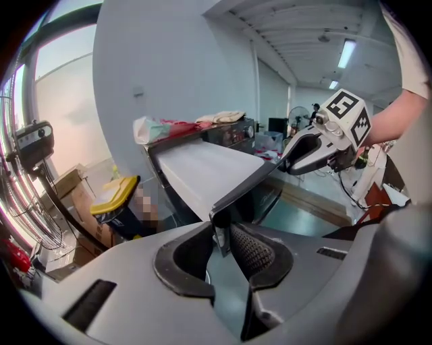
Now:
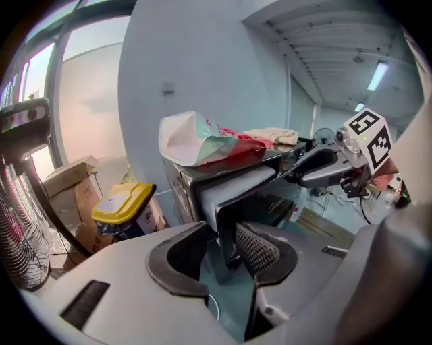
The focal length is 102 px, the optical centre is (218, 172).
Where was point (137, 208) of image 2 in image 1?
[126, 195]
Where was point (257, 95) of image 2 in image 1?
[222, 83]
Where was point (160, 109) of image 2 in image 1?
[133, 110]
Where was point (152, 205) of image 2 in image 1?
[138, 191]
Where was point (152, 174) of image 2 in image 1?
[135, 167]
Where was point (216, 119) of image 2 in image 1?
[184, 111]
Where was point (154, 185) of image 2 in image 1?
[138, 176]
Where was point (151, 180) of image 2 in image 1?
[135, 173]
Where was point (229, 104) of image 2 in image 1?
[194, 95]
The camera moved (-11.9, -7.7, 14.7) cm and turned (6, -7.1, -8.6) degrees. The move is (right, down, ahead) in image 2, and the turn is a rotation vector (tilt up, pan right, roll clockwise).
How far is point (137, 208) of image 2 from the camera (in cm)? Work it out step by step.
In image 1: (126, 195)
Lens distortion: too large to triangulate
Depth ≈ 47.8 cm
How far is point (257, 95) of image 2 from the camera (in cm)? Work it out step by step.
In image 1: (222, 83)
Lens distortion: too large to triangulate
Depth ≈ 105.0 cm
